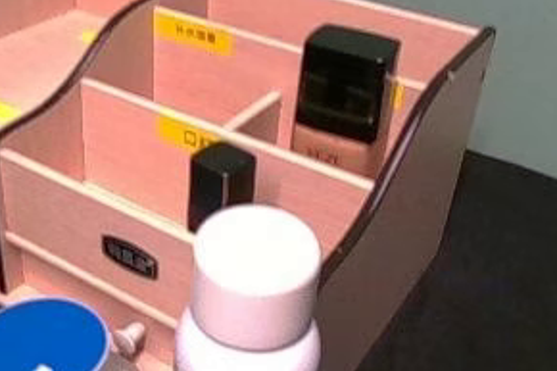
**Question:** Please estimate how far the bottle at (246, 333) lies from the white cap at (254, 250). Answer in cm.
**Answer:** Just about 2.2 cm.

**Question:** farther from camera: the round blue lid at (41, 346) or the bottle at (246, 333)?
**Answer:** Probably the round blue lid.

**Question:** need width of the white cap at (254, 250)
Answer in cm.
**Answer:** That'd be about 3.2 cm.

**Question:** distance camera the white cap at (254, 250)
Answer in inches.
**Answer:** Somewhere near 8.1 in.

